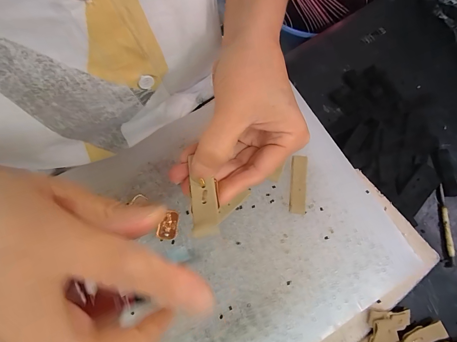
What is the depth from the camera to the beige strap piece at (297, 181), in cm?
26.0
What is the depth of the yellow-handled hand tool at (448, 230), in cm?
29.6
